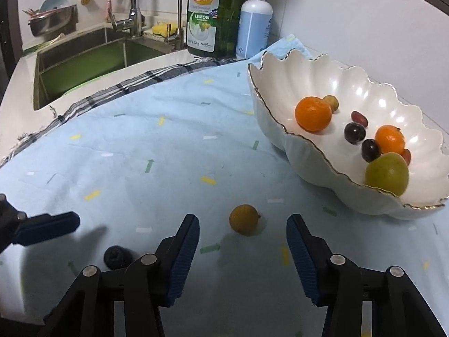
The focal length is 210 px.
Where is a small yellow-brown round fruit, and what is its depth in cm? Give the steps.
Position in the image: (244, 219)
Edges: (239, 233), (248, 204)
Size in the image = sqrt((248 - 239)^2 + (233 - 204)^2) = 30 px
Actual size ≈ 2.3 cm
Distance from the camera = focal length * actual size / size in the image = 210 * 2.3 / 30 = 16.1 cm
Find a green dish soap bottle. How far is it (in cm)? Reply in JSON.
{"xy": [217, 11], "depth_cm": 31.7}
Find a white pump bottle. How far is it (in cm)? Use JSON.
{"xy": [255, 24], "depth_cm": 32.9}
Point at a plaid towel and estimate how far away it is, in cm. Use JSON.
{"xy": [130, 86], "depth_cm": 28.2}
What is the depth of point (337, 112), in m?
0.290
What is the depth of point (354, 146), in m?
0.246
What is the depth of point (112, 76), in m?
0.310
